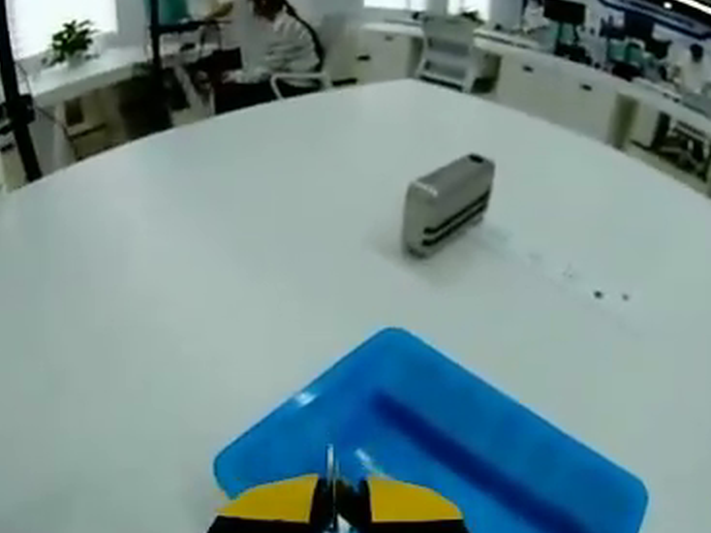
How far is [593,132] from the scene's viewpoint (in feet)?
6.647

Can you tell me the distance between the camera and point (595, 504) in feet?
0.504

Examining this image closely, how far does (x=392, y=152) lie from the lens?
0.564 m

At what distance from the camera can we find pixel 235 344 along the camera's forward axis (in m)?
0.269

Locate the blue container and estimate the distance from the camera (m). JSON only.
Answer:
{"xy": [489, 464], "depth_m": 0.195}

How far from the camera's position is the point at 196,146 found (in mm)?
572

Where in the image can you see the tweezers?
[332,477]

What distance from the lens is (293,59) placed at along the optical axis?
1.931m

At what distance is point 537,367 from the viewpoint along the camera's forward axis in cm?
26.3

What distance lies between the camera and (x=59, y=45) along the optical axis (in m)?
1.941

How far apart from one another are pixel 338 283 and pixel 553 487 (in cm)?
21.7

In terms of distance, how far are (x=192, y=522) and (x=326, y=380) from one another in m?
0.104

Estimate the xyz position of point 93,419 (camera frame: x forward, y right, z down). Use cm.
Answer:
(20.6, -16.3, 9.5)

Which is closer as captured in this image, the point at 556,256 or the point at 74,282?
the point at 74,282

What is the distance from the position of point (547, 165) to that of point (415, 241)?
0.365 meters

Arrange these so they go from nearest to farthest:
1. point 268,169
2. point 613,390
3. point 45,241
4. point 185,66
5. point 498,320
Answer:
point 613,390
point 498,320
point 45,241
point 268,169
point 185,66

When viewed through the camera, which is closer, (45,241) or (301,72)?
(45,241)

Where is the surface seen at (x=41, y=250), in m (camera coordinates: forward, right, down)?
(0.345, -0.335, -0.020)

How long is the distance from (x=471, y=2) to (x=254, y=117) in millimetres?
6310
